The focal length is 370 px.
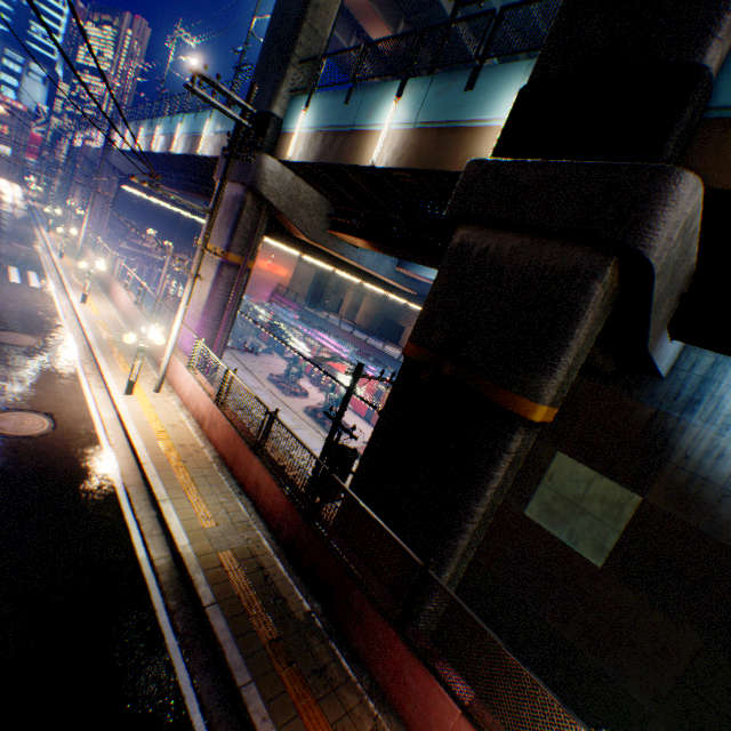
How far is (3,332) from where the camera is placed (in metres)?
12.5

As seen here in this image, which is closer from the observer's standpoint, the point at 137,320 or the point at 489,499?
the point at 489,499

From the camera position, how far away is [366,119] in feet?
38.2

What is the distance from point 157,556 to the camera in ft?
22.3

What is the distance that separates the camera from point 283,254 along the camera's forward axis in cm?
5119

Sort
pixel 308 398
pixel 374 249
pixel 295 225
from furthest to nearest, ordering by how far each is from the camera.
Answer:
pixel 308 398, pixel 374 249, pixel 295 225

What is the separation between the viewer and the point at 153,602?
5996 millimetres

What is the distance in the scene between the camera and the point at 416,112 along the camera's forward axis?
10.2m

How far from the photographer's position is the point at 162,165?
32.1 m

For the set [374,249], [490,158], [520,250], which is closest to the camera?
[520,250]

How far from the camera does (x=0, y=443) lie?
786 cm

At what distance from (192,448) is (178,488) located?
1.85 m

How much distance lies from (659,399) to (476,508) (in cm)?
1005

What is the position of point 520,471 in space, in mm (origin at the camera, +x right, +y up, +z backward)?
(6563, -4480, -15500)

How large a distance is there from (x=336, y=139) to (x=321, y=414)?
23.4 meters

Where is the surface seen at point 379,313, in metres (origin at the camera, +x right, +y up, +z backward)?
(2.58, 9.38, -65.94)

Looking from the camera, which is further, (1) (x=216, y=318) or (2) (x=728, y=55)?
(1) (x=216, y=318)

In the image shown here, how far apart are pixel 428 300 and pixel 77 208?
5716 cm

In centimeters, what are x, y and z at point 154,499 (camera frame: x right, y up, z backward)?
(-460, -293, -798)

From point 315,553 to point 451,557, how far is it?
2.71 m

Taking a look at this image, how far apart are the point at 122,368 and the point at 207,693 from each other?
36.5 ft

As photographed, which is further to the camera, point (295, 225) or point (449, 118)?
point (295, 225)

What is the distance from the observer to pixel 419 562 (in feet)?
18.5
